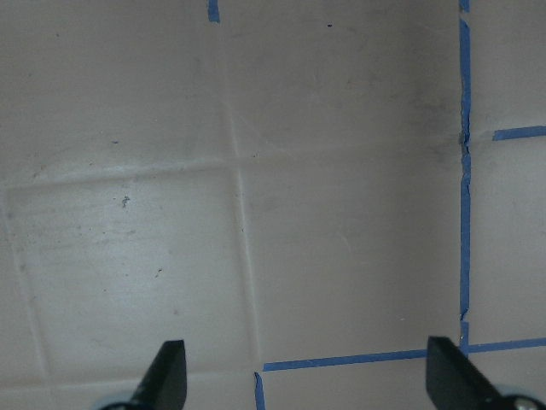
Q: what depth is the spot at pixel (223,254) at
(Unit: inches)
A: 16.7 inches
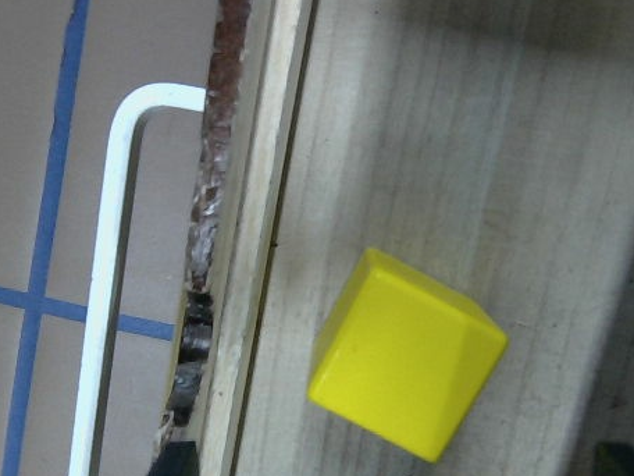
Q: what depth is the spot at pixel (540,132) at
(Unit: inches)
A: 9.1 inches
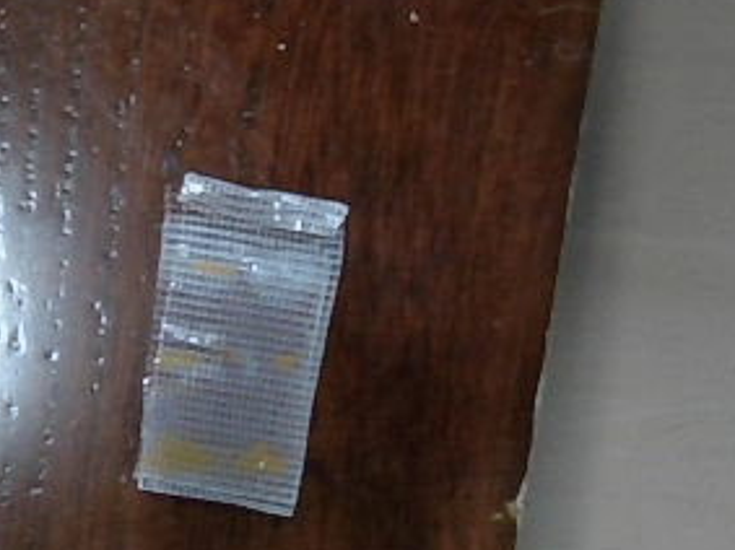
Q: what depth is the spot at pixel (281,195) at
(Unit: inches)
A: 8.9 inches
